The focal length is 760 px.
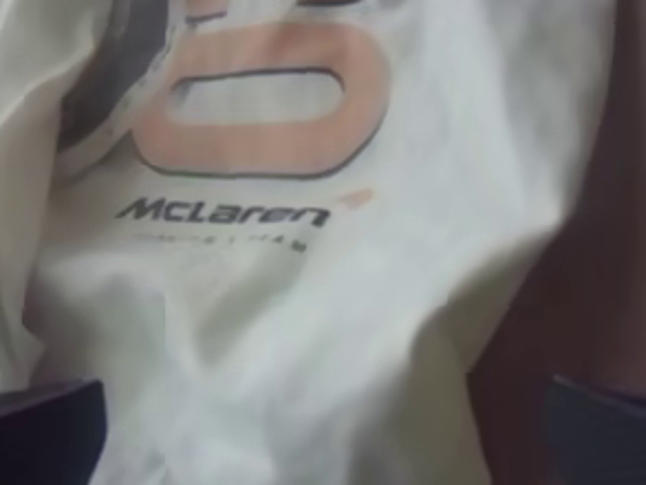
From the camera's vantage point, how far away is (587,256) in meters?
0.189

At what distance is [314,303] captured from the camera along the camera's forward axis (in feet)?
0.660

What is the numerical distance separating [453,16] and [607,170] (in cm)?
5.9

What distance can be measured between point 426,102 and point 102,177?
13.3 cm

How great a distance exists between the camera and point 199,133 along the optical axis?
255 mm

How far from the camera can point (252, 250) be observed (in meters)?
0.222

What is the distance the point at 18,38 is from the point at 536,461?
243 millimetres

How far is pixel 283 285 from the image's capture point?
21.3 centimetres

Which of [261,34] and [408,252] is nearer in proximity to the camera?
[408,252]

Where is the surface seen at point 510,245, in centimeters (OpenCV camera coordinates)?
(4.3, 0.1, 17.3)

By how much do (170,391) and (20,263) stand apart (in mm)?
84

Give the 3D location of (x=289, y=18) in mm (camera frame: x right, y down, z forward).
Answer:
(-10, -70, 232)

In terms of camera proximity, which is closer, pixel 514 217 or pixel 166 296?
pixel 514 217

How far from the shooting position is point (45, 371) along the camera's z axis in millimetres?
273

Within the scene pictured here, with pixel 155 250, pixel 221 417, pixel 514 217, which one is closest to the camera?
pixel 514 217

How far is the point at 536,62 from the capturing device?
0.604 feet

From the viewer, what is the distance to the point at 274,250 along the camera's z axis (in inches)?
8.57

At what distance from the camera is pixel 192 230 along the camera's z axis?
242 millimetres

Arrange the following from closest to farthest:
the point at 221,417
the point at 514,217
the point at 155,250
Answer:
the point at 514,217 → the point at 221,417 → the point at 155,250

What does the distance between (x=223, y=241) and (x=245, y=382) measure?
0.159 ft

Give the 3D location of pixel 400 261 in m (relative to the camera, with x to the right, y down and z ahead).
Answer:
(0.019, 0.005, 0.191)

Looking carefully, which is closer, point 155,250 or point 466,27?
point 466,27
